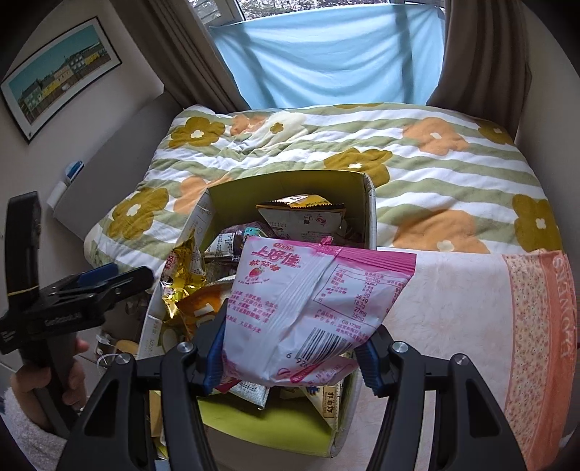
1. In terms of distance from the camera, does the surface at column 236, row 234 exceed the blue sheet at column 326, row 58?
no
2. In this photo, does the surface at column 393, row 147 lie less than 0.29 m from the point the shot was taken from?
no
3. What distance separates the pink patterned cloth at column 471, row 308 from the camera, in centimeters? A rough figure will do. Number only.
23
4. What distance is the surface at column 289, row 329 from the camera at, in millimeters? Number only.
84
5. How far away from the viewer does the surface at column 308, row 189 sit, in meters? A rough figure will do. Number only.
0.31
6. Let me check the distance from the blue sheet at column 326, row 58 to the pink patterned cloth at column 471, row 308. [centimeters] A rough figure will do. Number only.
134
